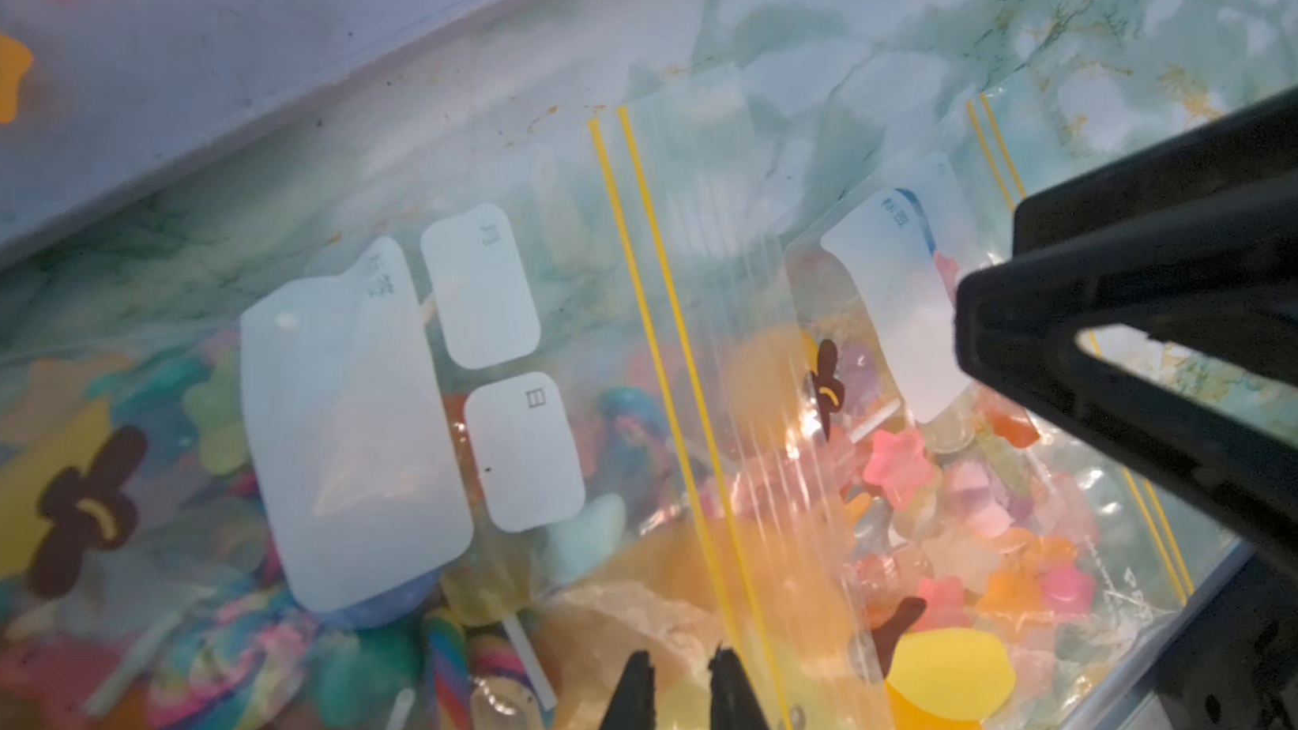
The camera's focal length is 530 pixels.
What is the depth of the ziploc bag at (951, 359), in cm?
16.9
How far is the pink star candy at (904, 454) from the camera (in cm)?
14.6
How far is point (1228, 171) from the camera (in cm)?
7.4
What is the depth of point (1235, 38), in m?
0.209
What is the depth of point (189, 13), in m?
0.118
